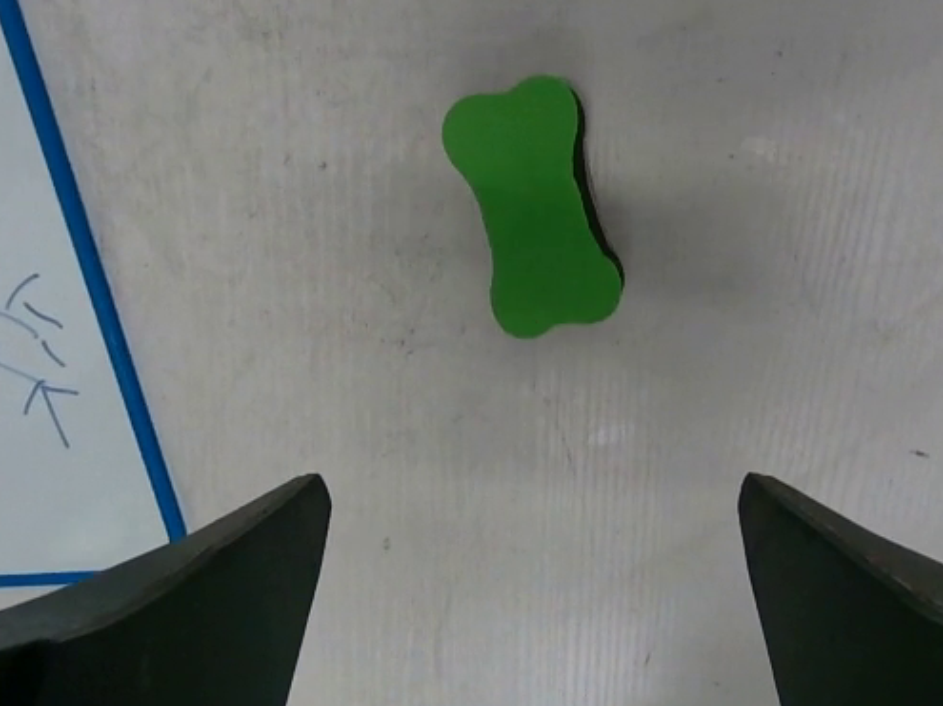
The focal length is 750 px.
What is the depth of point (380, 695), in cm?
30.4
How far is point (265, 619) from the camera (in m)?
0.12
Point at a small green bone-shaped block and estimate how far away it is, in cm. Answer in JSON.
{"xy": [511, 141], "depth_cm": 21.1}
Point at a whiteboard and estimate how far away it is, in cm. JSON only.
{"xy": [46, 476], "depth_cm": 29.7}
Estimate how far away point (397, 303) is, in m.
0.25
